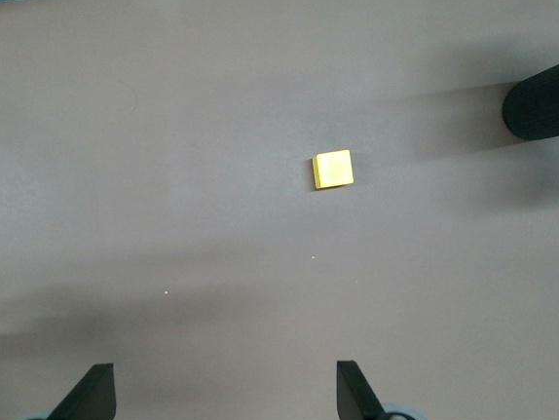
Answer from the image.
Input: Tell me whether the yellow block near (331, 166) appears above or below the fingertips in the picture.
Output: Above.
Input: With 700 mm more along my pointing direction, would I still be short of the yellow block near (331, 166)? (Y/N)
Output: N.
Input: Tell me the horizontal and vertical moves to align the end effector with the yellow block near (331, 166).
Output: Right by 133 mm, up by 110 mm.
